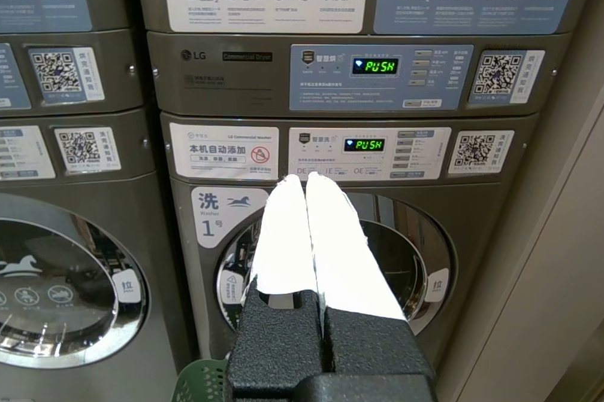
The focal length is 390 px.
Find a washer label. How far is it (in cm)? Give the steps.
Pixel: (352, 154)
Edge pixels: (289, 154), (444, 154)
Size in pixels = 444 - 289 = 155 px
True size ≈ 27.8 cm
Depth = focal length · true size / size in pixels = 390 · 27.8 / 155 = 69.9 cm
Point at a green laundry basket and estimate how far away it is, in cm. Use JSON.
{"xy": [197, 395], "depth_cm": 107.2}
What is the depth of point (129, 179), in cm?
74.7
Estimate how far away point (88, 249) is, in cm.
83.1
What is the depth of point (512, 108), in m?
0.66
